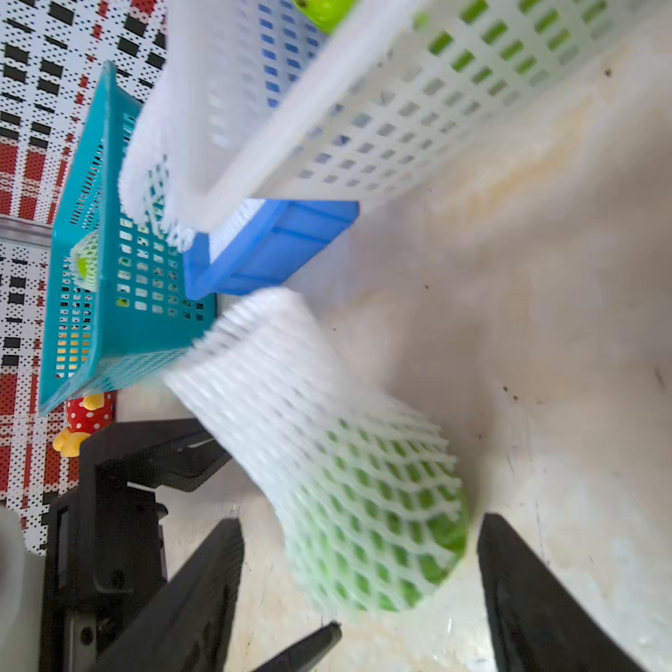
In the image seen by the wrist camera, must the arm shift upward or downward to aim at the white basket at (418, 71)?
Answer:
The answer is up.
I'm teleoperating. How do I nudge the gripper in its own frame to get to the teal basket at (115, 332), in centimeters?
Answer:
It's 18.5 cm to the left, 4.2 cm down and 19.4 cm forward in the gripper's frame.
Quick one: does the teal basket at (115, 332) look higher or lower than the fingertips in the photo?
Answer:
The teal basket at (115, 332) is higher in the photo.
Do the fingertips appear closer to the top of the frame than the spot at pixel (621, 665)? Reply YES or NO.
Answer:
YES.
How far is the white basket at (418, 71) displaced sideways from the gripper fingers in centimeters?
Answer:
Just about 1.9 cm to the right.
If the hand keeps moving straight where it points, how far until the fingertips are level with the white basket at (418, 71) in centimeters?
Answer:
Looks like 7.6 cm.
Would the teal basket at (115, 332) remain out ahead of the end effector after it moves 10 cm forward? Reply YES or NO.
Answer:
YES
